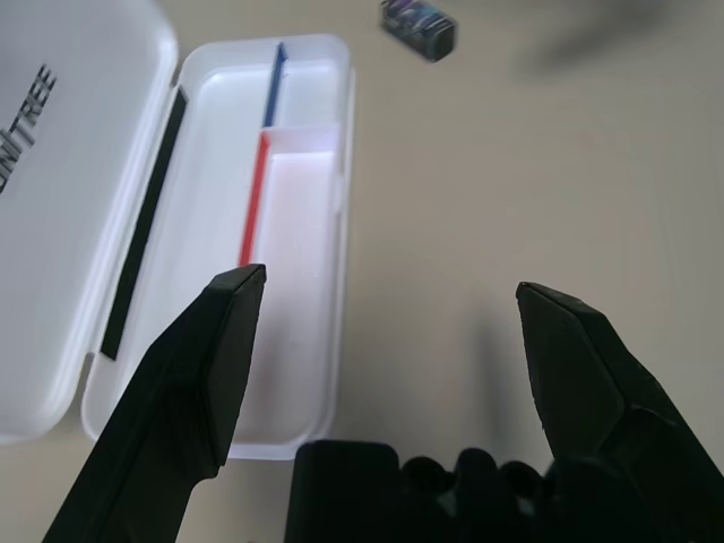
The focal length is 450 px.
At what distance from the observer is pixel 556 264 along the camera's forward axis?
16.4 centimetres

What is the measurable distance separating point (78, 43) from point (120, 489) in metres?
0.20

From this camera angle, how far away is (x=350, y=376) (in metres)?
0.16

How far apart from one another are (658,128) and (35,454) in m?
0.28

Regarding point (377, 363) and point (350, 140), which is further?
point (350, 140)

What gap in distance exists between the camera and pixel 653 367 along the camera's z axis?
0.15 meters

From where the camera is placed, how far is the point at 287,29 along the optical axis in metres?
0.25

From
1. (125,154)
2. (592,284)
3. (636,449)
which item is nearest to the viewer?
(636,449)

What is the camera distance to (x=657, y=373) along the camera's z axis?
147 millimetres

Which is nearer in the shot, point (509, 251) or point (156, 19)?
point (509, 251)

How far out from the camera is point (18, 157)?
0.16 m

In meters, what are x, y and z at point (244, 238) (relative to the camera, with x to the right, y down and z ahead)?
(-0.049, -0.014, 0.188)

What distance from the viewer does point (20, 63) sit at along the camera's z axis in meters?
0.16

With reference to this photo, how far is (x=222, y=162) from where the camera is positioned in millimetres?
214

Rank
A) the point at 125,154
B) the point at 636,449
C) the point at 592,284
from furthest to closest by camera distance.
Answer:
the point at 125,154 > the point at 592,284 > the point at 636,449

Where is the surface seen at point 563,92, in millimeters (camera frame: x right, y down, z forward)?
(93, -83, 203)

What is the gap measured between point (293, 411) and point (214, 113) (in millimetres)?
159

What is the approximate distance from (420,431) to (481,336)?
0.04 m

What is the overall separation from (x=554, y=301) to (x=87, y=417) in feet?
0.52

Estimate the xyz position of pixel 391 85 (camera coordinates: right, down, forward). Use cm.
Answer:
(1.5, -9.4, 22.3)

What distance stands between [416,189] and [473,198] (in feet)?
0.08

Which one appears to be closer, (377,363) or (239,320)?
(239,320)

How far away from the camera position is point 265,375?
0.539 feet
